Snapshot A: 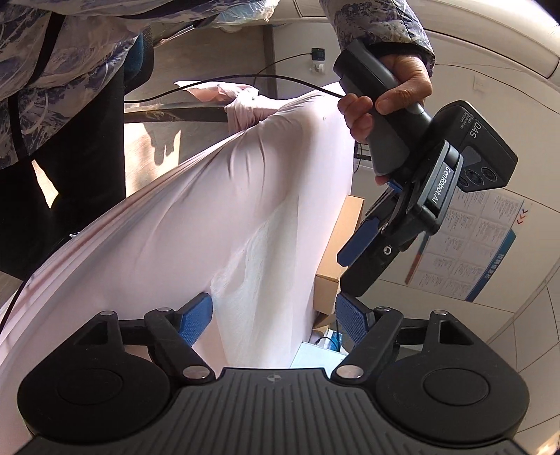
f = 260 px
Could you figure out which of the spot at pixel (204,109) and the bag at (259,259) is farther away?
spot at pixel (204,109)
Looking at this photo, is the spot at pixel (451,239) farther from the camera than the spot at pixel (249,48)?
yes
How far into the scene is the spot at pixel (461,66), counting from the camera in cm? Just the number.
92.3
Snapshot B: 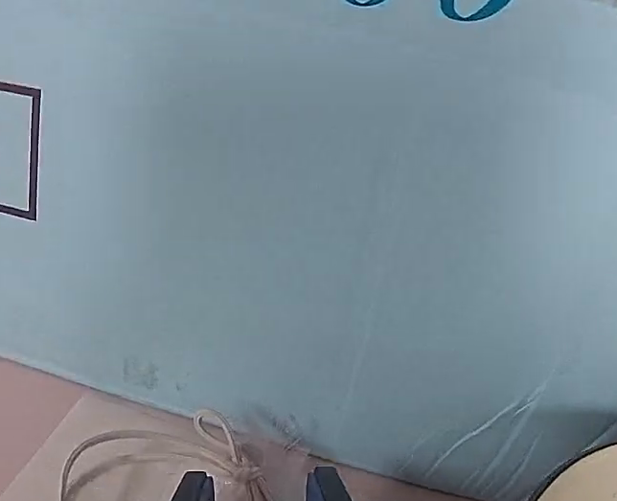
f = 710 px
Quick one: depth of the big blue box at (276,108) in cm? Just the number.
16.1
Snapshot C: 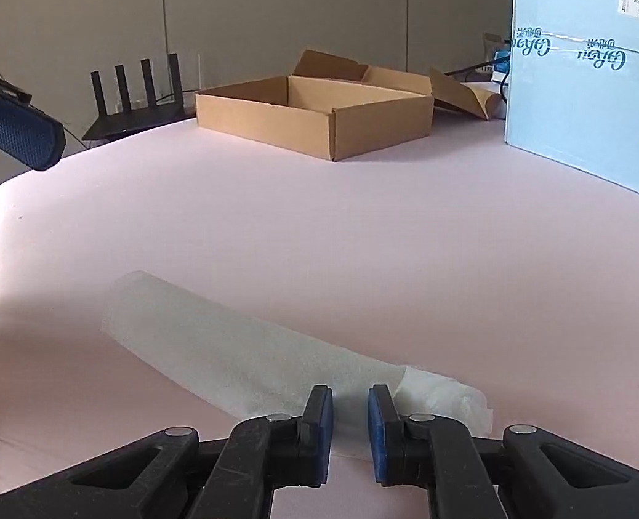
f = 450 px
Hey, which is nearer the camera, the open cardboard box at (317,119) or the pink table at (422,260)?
pink table
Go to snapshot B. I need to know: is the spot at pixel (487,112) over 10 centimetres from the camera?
yes
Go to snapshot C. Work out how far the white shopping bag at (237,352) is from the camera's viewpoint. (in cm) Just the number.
18.7
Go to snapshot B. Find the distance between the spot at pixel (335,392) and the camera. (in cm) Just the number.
19.2
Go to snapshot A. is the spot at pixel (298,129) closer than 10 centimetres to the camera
no
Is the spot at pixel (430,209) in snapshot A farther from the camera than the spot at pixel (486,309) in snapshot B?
no
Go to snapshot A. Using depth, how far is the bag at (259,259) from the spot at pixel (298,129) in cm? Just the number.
14.4
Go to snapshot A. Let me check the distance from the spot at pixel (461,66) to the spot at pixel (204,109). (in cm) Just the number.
143.4
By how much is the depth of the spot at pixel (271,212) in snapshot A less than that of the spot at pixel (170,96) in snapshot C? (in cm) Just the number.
114.7
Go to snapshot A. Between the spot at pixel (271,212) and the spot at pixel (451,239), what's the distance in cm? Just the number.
197.6
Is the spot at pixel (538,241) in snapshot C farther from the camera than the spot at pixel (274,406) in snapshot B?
yes
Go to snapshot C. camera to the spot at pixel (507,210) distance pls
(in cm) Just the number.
32.7
